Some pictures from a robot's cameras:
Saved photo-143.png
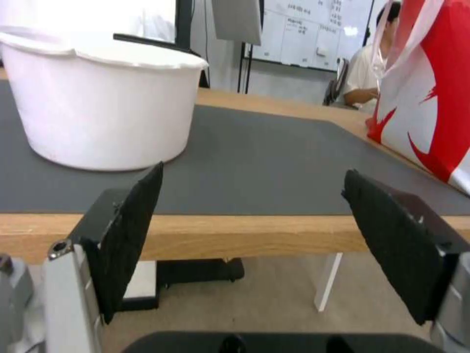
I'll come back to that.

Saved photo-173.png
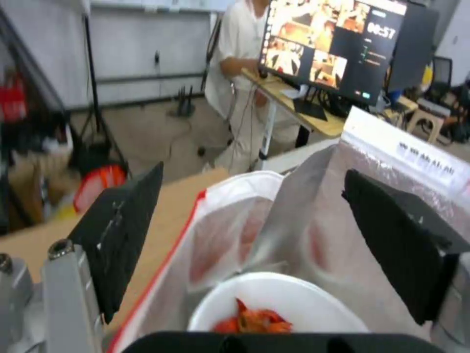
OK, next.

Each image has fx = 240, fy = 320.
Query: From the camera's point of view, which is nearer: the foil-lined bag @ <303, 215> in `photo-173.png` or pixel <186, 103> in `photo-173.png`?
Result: foil-lined bag @ <303, 215> in `photo-173.png`
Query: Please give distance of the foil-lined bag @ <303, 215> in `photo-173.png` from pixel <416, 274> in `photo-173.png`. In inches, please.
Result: 8.7
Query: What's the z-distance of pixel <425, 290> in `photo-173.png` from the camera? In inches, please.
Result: 3.2
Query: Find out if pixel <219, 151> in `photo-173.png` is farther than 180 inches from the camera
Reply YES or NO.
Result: NO
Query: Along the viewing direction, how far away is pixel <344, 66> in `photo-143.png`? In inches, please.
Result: 83.9
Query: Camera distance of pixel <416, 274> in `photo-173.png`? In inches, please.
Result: 3.3
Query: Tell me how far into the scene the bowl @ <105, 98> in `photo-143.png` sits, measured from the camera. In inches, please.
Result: 9.1
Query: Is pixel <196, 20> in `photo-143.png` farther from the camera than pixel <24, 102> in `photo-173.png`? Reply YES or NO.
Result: YES
